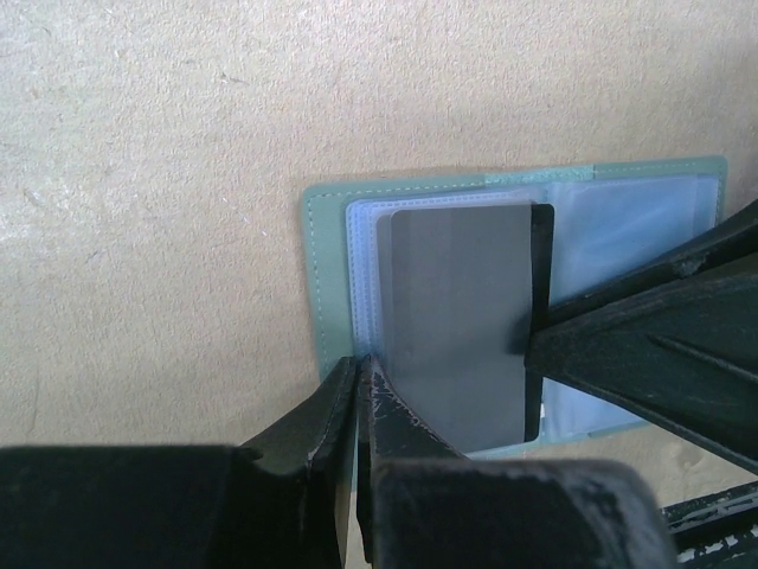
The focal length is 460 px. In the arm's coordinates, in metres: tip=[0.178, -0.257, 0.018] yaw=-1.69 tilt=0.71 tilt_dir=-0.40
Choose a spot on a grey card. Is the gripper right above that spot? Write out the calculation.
Grey card: at (456, 275)
Where the gripper would land: (355, 360)
Gap right in the image: about 0.032 m
Gap up in the image: about 0.029 m
Image right, in the arm's axes = (cos(yaw), sin(yaw)) = (cos(-1.69), sin(-1.69)) = (-0.119, -0.993)
Image up, in the arm's axes = (-sin(yaw), cos(yaw)) = (0.993, -0.119)
Move = gap right * image right + gap up * image up = 0.032 * (-0.119, -0.993) + 0.029 * (0.993, -0.119) = (0.025, -0.035) m
Target = tip + move = (0.178, -0.257) + (0.025, -0.035) = (0.203, -0.292) m
Distance to move = sqrt(0.025^2 + (-0.035)^2) = 0.043 m
Lined up (within 0.02 m)? 0.043 >= 0.02, so no
